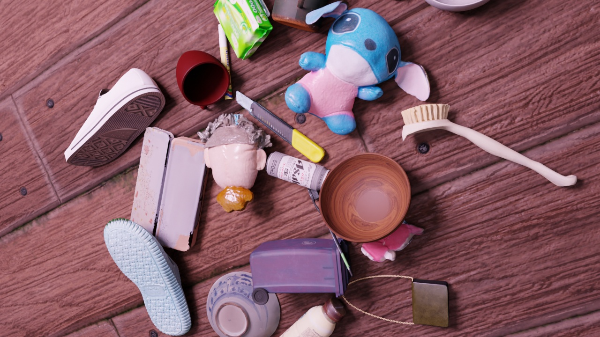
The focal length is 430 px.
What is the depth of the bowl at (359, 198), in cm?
69.3
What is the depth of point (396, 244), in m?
0.69
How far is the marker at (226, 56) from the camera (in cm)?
77.4
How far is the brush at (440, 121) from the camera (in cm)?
65.2
